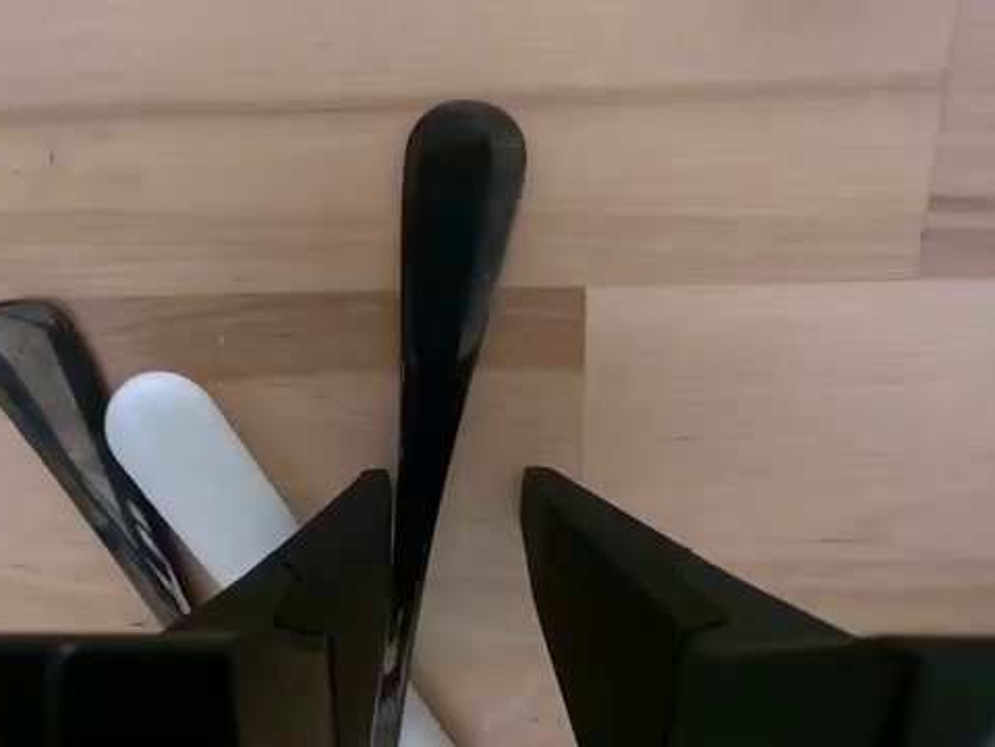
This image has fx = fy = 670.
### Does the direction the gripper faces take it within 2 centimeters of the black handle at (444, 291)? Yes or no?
No

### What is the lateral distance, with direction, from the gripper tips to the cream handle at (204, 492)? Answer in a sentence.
The arm's lateral step to align the jaws with the cream handle at (204, 492) is 4.2 centimeters left.

